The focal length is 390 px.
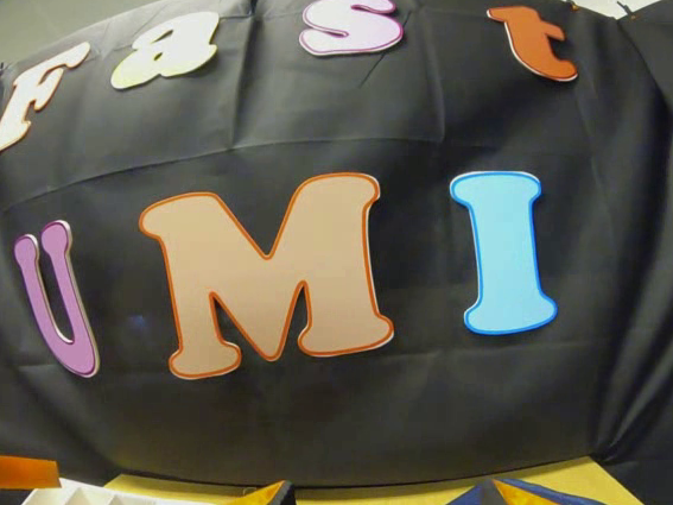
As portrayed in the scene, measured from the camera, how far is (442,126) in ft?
1.87

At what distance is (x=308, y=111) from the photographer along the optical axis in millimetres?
581

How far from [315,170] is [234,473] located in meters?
0.63

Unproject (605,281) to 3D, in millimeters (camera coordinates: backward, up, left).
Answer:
(-538, -33, -462)

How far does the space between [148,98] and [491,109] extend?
23.67 inches

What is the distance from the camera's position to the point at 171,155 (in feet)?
1.91

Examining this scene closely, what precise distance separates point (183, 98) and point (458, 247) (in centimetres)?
56.0

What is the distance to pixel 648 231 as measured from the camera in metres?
0.53

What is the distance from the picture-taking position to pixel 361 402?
1.880ft

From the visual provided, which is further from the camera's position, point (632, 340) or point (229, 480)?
point (229, 480)

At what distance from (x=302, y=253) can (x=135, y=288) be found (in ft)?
0.94

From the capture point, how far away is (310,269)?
0.57 metres

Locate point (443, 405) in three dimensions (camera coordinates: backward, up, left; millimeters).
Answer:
(-563, -285, -175)

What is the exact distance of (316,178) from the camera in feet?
1.87

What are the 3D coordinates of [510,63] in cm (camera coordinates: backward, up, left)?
(-56.7, 41.5, -29.1)

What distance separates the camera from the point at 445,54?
574 mm

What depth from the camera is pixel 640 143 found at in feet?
1.74

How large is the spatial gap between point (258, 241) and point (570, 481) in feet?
2.41

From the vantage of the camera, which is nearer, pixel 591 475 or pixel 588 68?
pixel 591 475

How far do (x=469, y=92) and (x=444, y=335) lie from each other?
1.542ft
